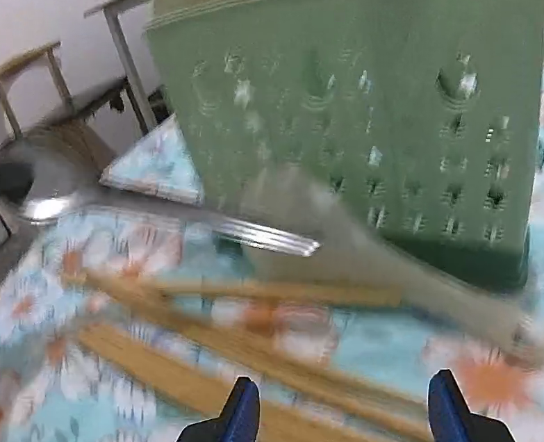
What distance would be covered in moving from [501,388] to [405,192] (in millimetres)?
97

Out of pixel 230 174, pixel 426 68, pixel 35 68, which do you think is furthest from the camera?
pixel 35 68

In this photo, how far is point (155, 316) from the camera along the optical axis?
223 millimetres

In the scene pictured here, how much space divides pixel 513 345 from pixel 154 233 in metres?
0.224

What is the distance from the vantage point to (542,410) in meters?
0.124

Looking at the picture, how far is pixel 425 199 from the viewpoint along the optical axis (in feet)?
0.609

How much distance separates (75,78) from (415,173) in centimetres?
199.7

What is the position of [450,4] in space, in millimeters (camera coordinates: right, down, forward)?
(58, -79, 128)

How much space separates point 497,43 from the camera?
0.420ft

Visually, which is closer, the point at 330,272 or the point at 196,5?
the point at 330,272

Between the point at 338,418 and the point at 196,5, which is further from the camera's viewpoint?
the point at 196,5

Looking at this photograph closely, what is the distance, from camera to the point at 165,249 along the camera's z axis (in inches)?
10.53

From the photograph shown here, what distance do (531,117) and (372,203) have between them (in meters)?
0.087

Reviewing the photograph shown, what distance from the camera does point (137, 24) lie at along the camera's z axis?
1918 mm

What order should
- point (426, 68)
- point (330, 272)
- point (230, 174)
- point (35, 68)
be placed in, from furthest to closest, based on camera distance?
point (35, 68)
point (230, 174)
point (330, 272)
point (426, 68)

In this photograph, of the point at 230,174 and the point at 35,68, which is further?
the point at 35,68

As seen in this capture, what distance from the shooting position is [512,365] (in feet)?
0.473

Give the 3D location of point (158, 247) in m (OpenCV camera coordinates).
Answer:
(-0.074, 0.015, 0.271)

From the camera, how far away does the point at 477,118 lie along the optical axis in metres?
0.150

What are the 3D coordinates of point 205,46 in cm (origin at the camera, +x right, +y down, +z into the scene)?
(-3.3, -8.3, 19.0)

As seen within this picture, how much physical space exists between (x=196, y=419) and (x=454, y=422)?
4.61 inches

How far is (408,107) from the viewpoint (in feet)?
0.534

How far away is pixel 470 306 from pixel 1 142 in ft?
6.075
